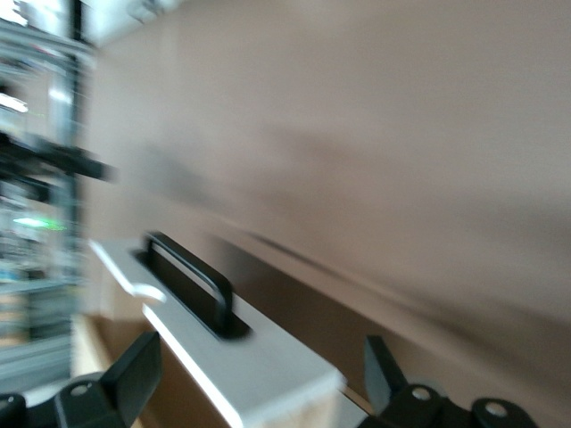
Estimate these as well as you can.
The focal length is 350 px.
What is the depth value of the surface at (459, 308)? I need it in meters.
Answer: about 0.278 m
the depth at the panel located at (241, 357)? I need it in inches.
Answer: about 8.3 in
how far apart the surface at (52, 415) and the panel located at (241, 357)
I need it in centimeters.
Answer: about 12.2 cm
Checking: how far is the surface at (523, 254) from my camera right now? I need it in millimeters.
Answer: about 244 mm
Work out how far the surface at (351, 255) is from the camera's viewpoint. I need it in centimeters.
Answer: about 35.8 cm
